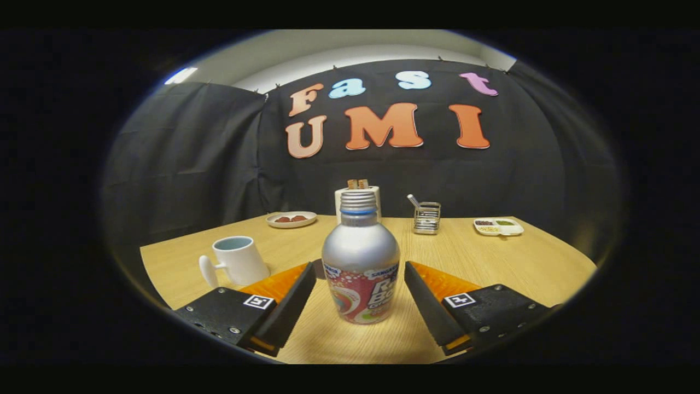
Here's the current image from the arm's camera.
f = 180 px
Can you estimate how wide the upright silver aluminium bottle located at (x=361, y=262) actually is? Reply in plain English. Side to side, the width of the upright silver aluminium bottle located at (x=361, y=262) is about 6.8 centimetres.
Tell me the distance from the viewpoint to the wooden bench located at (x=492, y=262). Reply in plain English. The z-distance from the camera to the wooden bench located at (x=492, y=262) is 28.2 centimetres.
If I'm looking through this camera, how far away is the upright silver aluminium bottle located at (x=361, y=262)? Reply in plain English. The upright silver aluminium bottle located at (x=361, y=262) has a depth from the camera of 13.4 centimetres.
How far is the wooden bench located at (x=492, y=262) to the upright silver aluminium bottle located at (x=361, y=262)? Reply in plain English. The vector from the wooden bench located at (x=492, y=262) to the upright silver aluminium bottle located at (x=361, y=262) has a length of 34.0 centimetres.
